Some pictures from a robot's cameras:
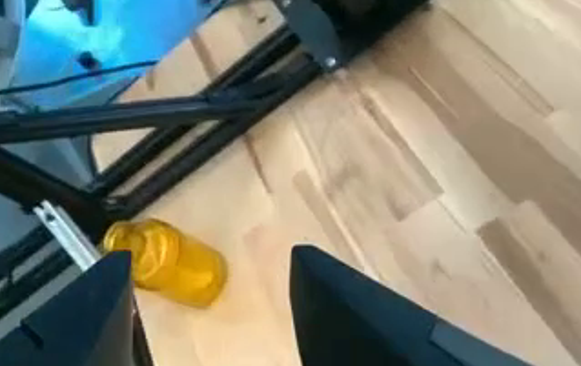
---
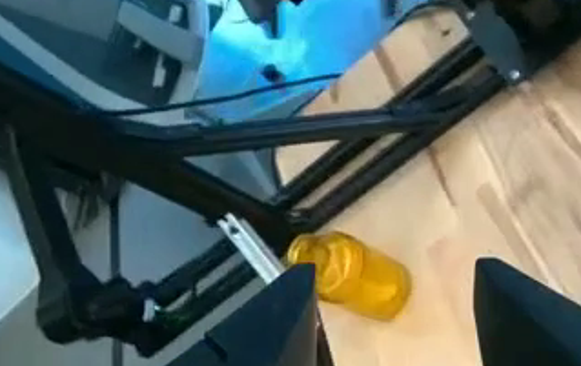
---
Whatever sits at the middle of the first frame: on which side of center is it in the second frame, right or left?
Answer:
right
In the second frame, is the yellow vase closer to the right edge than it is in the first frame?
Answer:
yes
